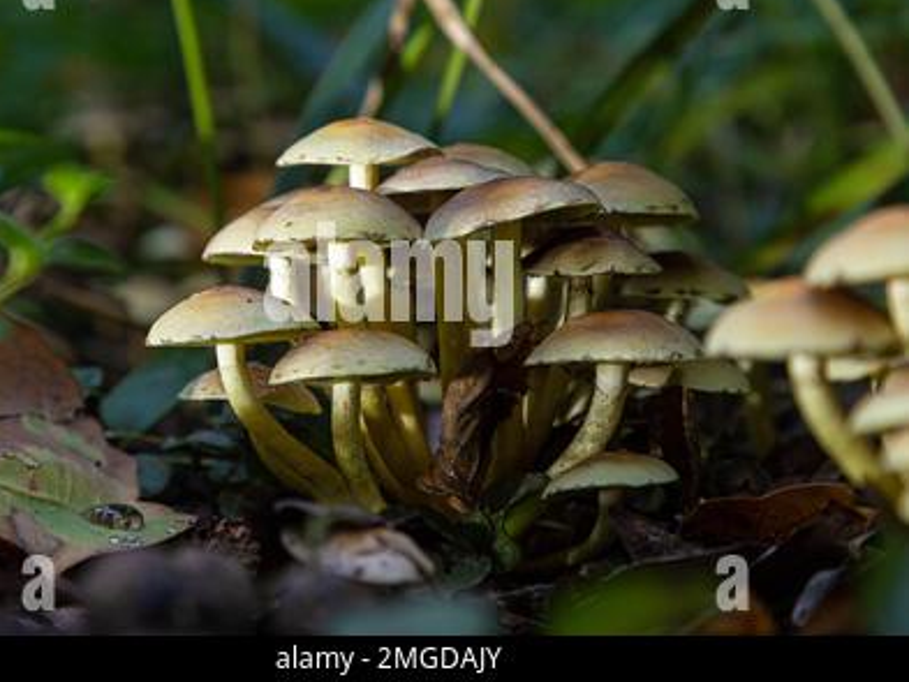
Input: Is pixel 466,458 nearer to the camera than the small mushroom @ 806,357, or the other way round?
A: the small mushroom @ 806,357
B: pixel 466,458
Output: A: the small mushroom @ 806,357
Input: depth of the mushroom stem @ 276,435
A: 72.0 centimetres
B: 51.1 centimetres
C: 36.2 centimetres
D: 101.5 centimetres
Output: B: 51.1 centimetres
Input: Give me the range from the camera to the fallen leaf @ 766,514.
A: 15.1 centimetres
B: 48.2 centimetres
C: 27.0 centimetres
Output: B: 48.2 centimetres
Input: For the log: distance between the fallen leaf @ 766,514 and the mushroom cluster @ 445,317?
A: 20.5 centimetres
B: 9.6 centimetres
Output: B: 9.6 centimetres
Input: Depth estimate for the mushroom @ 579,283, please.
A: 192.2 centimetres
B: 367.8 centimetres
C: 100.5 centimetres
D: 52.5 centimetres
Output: D: 52.5 centimetres
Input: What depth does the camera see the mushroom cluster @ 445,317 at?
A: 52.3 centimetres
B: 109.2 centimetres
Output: A: 52.3 centimetres
